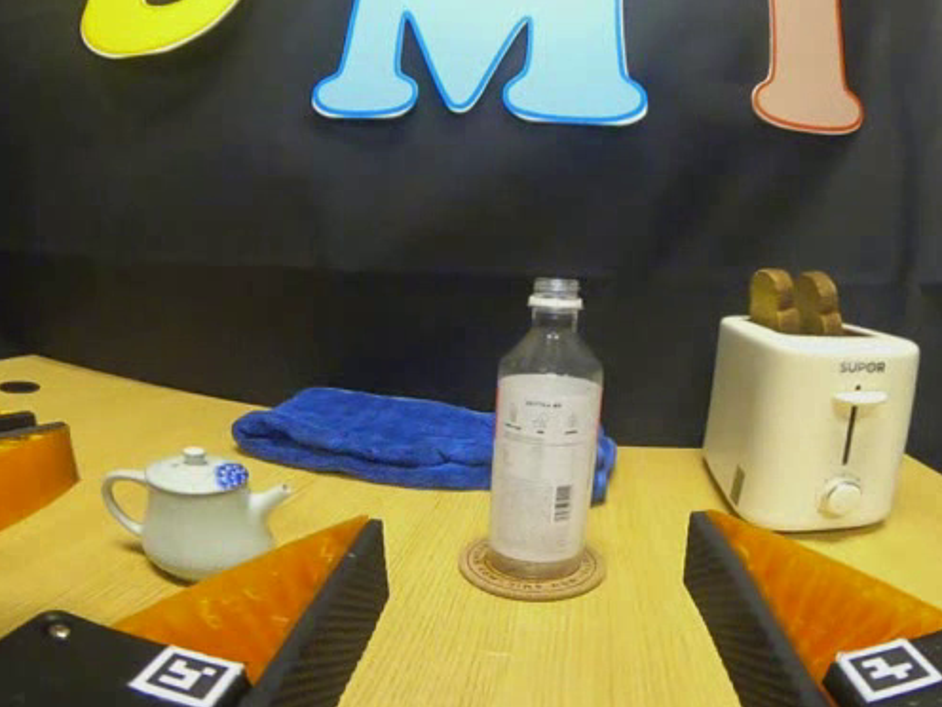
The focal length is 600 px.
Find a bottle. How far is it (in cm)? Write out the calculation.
Location: (546, 441)
Edges: (495, 425), (596, 431)
Size in the image = sqrt((596 - 495)^2 + (431 - 425)^2) = 101 px
Real size: about 5.4 cm
Depth = focal length * real size / size in the image = 600 * 5.4 / 101 = 32.1 cm
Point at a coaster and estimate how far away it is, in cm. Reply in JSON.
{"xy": [534, 573], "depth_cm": 31.2}
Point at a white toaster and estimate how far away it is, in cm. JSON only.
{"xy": [811, 422], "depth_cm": 35.4}
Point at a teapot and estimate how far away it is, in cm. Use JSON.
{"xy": [194, 512], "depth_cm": 24.9}
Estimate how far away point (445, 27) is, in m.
0.594
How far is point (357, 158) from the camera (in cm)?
59.0
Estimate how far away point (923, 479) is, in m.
0.446
